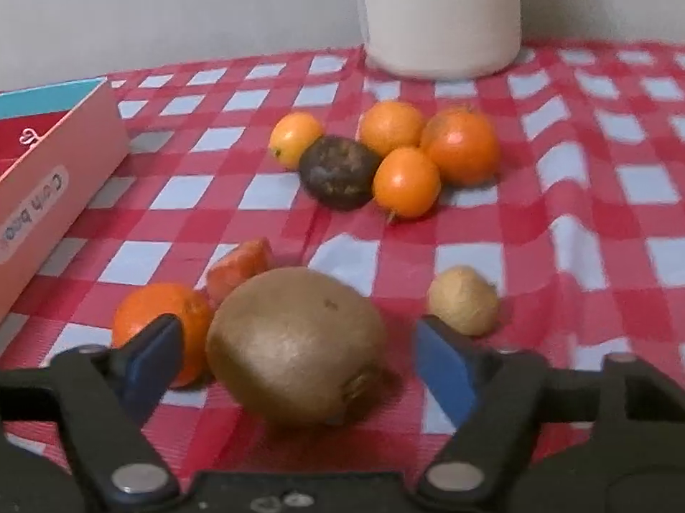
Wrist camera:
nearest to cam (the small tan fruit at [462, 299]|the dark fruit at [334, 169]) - The small tan fruit
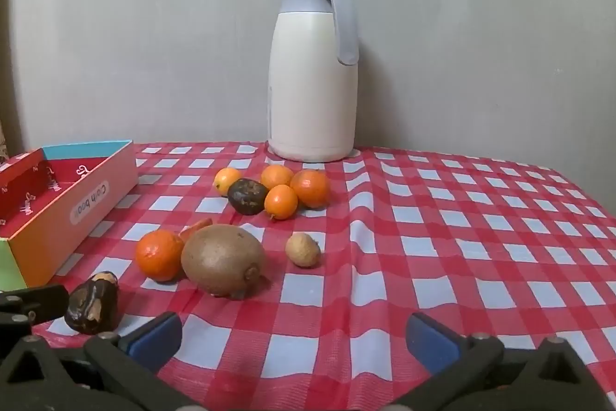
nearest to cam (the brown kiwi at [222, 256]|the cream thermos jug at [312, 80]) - The brown kiwi
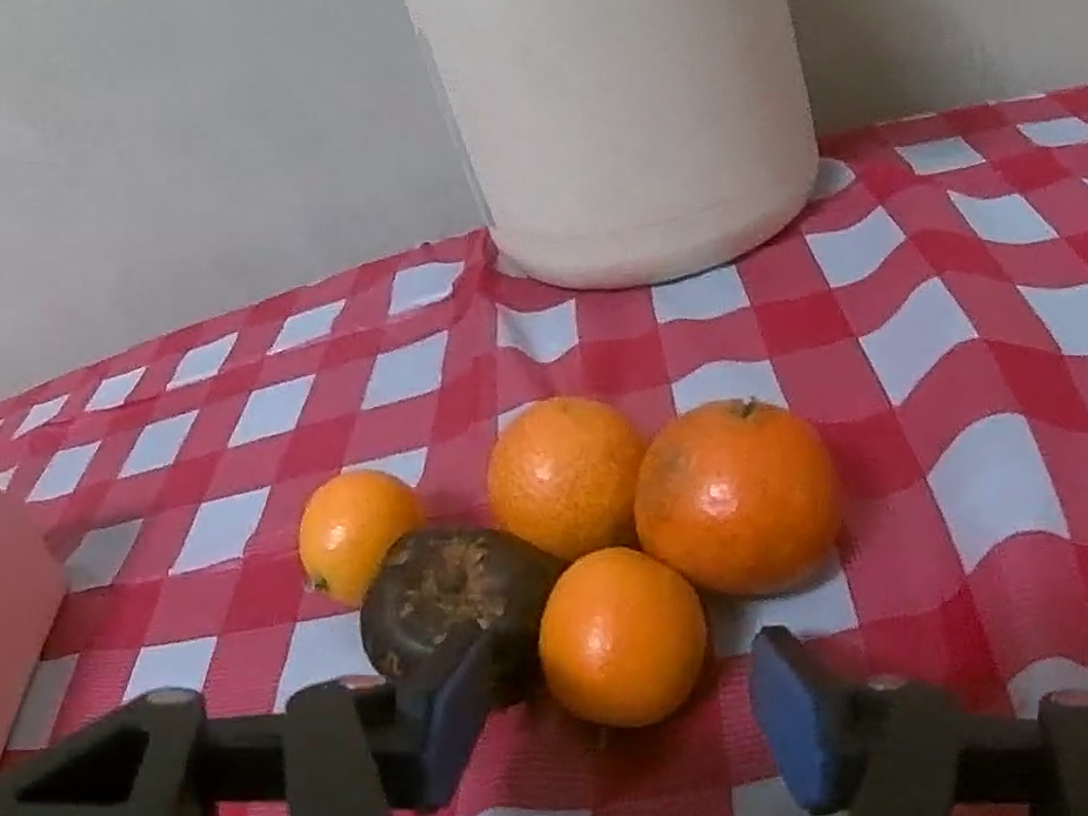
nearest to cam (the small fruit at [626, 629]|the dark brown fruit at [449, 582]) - The small fruit
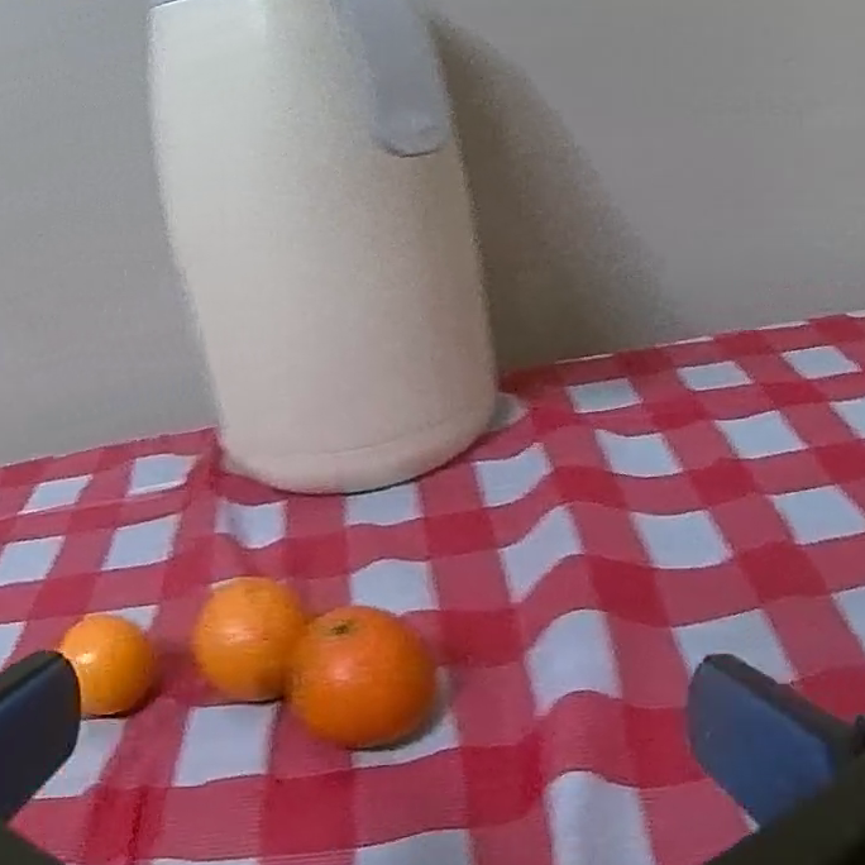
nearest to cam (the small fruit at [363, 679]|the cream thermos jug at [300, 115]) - The small fruit
